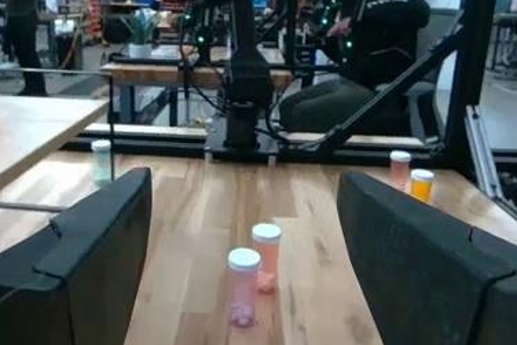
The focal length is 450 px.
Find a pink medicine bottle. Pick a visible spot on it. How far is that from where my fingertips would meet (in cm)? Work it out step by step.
Where the fingertips would meet: at (254, 191), depth ≈ 11.0 cm
Pink medicine bottle: at (245, 260), depth ≈ 36.1 cm
Forward = object depth − fingertip depth = 36.1 − 11.0 = 25.1 cm
Right of the fingertips ≈ 1.6 cm
Down from the fingertips ≈ 10.0 cm
Total distance = √(forward² + right² + down²) = √(25.1² + 1.6² + 10.0²) = 27.1 cm
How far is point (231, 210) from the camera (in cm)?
58.5
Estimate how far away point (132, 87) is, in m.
1.983
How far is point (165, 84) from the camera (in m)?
1.818
